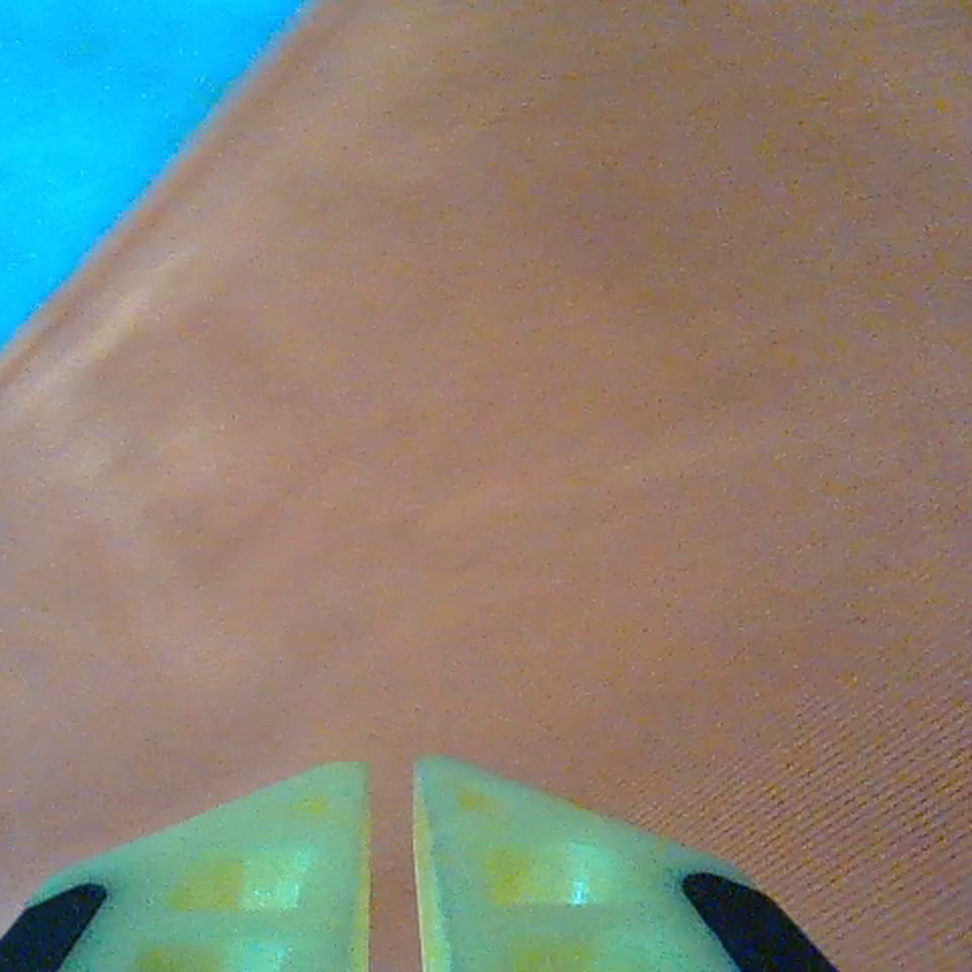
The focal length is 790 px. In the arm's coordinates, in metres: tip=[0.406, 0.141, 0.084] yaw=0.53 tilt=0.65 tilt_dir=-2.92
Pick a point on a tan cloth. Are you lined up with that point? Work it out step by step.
Tan cloth: at (531, 414)
Spot straight below the gripper: (627, 585)
Error right in the picture ≈ -0.022 m
Error up in the picture ≈ 0.032 m
Picture right, in the arm's axes = (cos(yaw), sin(yaw)) = (cos(0.53), sin(0.53)) = (0.863, 0.506)
Picture up, in the arm's axes = (-sin(yaw), cos(yaw)) = (-0.506, 0.863)
Move = error right · picture right + error up · picture up = -0.022 · (0.863, 0.506) + 0.032 · (-0.506, 0.863) = (-0.035, 0.016) m
Goal = tip + move = (0.406, 0.141) + (-0.035, 0.016) = (0.371, 0.157) m
Length of the move = √((-0.035)² + 0.016²) = 0.038 m
Lined up (within 0.02 m)? 0.038 ≥ 0.02, so no
